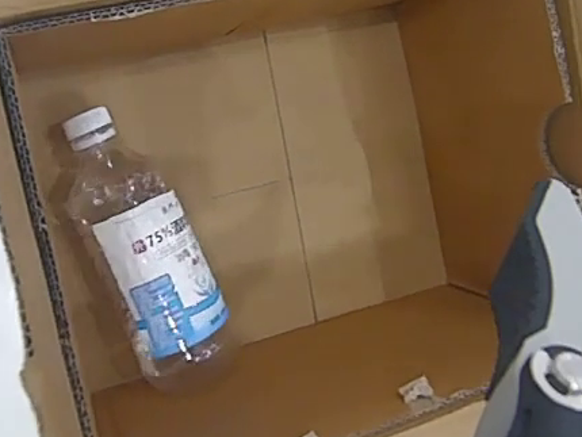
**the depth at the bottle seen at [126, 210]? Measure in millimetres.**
387 mm

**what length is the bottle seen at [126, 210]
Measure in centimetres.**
18.3 cm

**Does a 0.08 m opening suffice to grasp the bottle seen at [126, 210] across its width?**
yes

